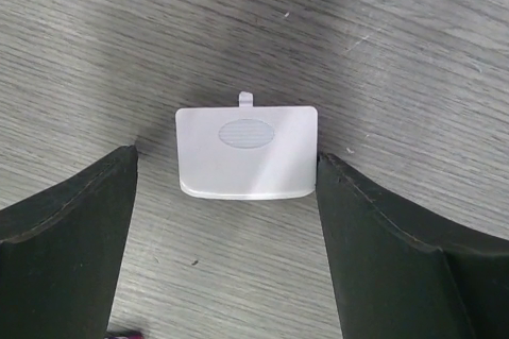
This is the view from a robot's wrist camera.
Query: From this vantage point, how far off is the small white square cover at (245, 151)? Use a full sentence.
Result: The camera is 142 millimeters from the small white square cover.
Query: For the small white square cover, what's the left/right correction for the gripper? Reply in plain English.
Result: 7 millimeters right to line up with the small white square cover.
